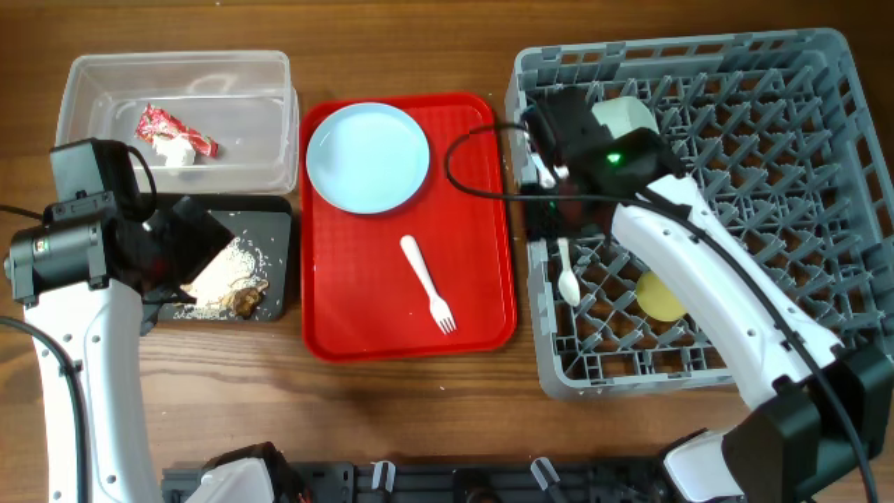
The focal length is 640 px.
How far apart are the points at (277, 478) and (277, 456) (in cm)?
2.4
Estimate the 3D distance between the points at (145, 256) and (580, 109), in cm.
38.6
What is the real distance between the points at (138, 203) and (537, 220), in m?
0.388
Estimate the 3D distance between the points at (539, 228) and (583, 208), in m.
0.168
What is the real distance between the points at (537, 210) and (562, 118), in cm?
14.0
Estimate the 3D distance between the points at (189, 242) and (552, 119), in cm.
37.4
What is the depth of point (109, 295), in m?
0.440
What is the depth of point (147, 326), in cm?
65.2
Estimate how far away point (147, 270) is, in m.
0.536
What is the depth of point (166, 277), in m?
0.591
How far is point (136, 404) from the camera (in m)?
0.445
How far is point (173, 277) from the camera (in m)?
0.610
